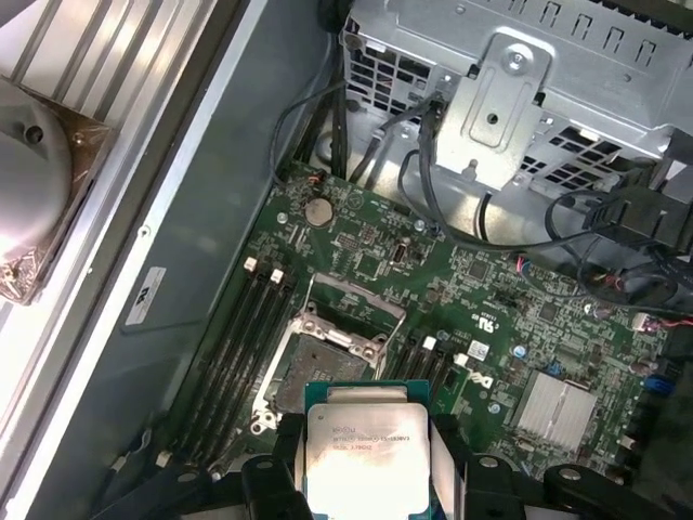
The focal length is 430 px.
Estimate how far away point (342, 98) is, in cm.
32.5
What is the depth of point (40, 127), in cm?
31.9
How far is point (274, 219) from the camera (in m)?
0.318
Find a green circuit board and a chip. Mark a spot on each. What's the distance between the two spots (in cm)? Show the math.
Green circuit board: at (460, 297), depth ≈ 31.0 cm
Chip: at (318, 362), depth ≈ 30.6 cm
Difference across the image ≈ 11.2 cm
Depth difference = 31.0 - 30.6 = 0.4 cm
Straight-line distance = √(difference across the image² + depth difference²) = √(11.2² + 0.4²) = 11.2 cm
